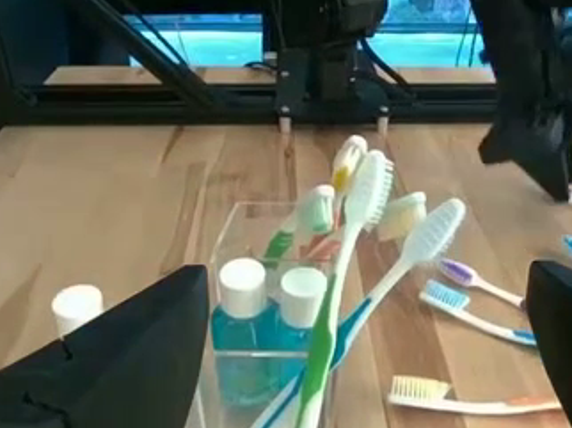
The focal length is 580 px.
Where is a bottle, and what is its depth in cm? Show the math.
Position in the image: (244, 318)
Edge pixels: (241, 258), (245, 405)
Span in pixels = √((245 − 241)² + (405 − 258)²) = 147 px
Actual span ≈ 7.1 cm
Depth = focal length × actual span / span in pixels = 580 × 7.1 / 147 = 28.0 cm
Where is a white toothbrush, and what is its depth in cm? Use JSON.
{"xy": [441, 297], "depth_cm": 39.6}
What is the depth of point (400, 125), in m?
0.64
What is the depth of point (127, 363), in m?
0.07
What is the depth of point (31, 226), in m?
0.47
